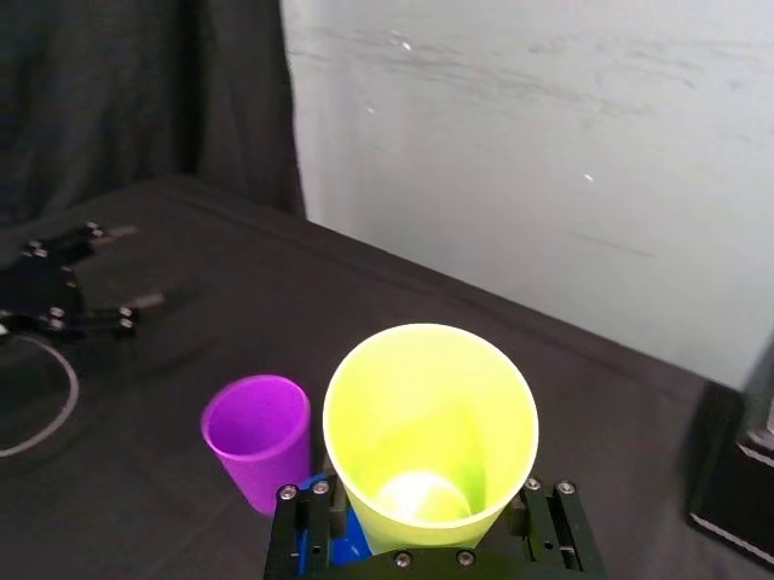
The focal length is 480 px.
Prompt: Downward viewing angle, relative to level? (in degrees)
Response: 36°.

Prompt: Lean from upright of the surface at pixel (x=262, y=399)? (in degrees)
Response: 11°.

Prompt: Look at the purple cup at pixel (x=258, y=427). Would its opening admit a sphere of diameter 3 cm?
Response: Yes.

